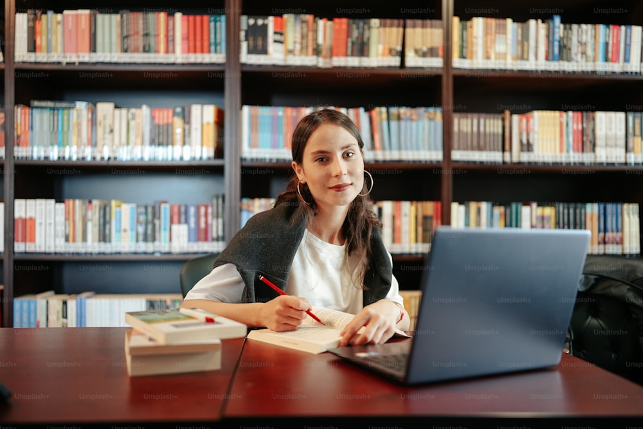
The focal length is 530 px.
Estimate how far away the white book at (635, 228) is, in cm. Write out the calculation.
Edge pixels: (634, 203), (635, 253)
Actual span ≈ 25.6 cm
Span in the image = √((635 − 634)² + (253 − 203)²) = 50 px
Depth = focal length × actual span / span in the image = 530 × 25.6 / 50 = 271.4 cm
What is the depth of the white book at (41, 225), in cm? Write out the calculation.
Edge pixels: (41, 199), (40, 251)
Actual span ≈ 25.3 cm
Span in the image = √((41 − 40)² + (251 − 199)²) = 52 px
Depth = focal length × actual span / span in the image = 530 × 25.3 / 52 = 257.9 cm
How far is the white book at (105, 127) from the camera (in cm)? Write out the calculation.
Edge pixels: (105, 102), (105, 160)
Actual span ≈ 27.7 cm
Span in the image = 160 − 102 = 58 px
Depth = focal length × actual span / span in the image = 530 × 27.7 / 58 = 253.1 cm
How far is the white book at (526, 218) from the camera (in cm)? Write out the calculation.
Edge pixels: (526, 204), (526, 228)
Actual span ≈ 12.1 cm
Span in the image = 228 − 204 = 24 px
Depth = focal length × actual span / span in the image = 530 × 12.1 / 24 = 267.2 cm
